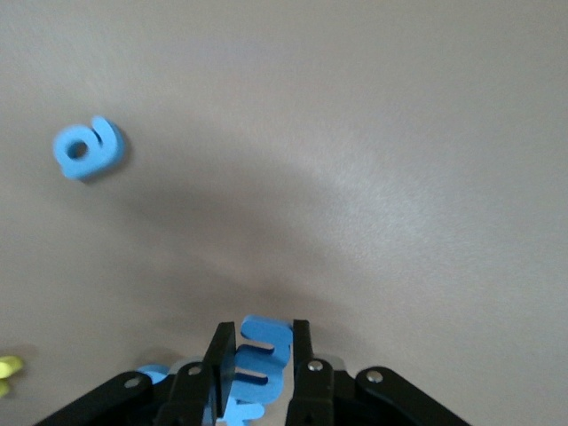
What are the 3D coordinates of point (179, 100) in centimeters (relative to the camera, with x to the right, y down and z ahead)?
(-5.5, -5.9, 17.6)

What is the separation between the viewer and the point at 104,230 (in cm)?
18.1

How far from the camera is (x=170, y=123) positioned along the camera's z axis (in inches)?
6.97

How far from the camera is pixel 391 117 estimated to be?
17.6cm

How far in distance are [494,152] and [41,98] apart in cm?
23.7

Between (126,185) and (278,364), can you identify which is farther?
(126,185)

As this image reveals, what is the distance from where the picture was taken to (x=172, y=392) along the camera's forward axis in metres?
0.102

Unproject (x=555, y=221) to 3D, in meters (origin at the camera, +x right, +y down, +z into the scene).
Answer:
(0.142, 0.004, 0.179)

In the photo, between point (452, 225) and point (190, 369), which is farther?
point (452, 225)

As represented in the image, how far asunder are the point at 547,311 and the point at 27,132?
0.291m

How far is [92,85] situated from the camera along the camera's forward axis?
176 mm

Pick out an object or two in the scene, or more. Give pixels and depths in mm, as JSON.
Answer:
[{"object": "blue letter", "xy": [264, 358], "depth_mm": 145}]

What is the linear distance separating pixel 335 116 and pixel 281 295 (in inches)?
3.84

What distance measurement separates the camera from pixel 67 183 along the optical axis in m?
0.179

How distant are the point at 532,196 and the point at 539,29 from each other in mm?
85

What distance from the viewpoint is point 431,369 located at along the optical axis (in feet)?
0.604

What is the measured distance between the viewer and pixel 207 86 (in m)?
0.176
